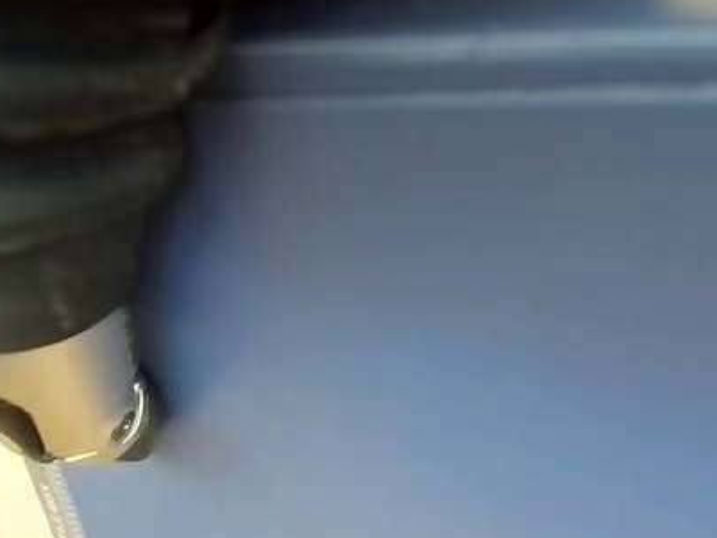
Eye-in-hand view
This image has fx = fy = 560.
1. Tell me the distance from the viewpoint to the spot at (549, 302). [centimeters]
Approx. 7.3 cm
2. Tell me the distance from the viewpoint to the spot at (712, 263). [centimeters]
Approx. 6.8 cm
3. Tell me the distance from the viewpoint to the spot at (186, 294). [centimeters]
Approx. 9.0 cm
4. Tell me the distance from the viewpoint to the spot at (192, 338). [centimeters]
Approx. 9.5 cm
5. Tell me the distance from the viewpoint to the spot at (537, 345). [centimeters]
Approx. 7.5 cm
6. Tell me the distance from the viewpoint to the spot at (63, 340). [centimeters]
Approx. 8.1 cm
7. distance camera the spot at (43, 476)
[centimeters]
Approx. 10.4 cm
